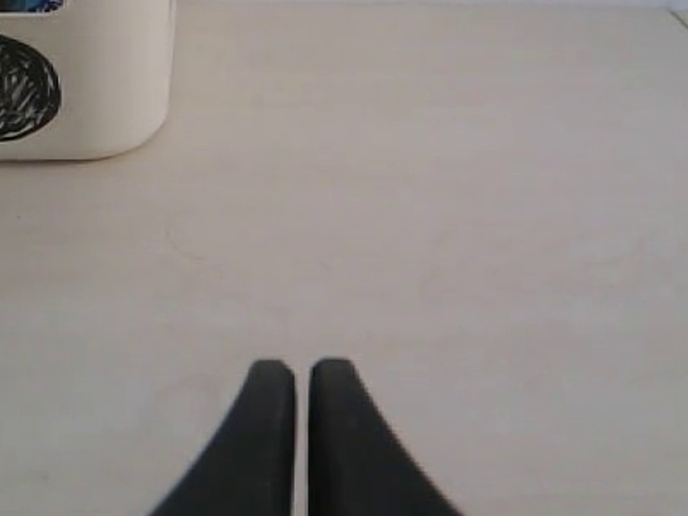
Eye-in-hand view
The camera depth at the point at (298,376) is one hundred eleven millimetres.
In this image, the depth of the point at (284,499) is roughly eighty-five millimetres.
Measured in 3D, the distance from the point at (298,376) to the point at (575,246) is three hundred fifty-five millimetres.
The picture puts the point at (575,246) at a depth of four hundred forty-two millimetres.
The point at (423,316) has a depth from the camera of three hundred ninety-four millimetres.
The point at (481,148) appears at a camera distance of five hundred nine millimetres.
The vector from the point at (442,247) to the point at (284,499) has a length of three hundred fifty-four millimetres.
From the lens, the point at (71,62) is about four hundred twenty millimetres away.
